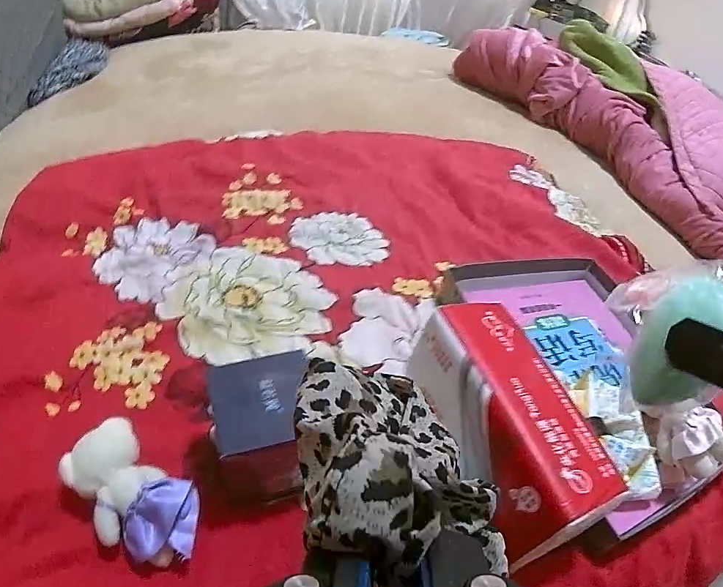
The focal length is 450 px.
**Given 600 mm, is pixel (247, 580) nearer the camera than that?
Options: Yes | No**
Yes

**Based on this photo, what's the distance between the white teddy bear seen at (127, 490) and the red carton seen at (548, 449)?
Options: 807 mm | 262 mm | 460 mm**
262 mm

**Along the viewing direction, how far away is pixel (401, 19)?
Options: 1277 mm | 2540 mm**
2540 mm

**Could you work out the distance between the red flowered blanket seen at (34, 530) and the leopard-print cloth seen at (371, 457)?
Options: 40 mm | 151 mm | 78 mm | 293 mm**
293 mm

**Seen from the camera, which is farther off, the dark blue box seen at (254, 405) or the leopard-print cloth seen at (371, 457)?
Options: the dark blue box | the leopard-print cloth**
the dark blue box

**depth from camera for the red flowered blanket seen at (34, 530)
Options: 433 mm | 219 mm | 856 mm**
219 mm

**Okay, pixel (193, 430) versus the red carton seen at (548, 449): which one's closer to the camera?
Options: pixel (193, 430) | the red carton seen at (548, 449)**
the red carton seen at (548, 449)

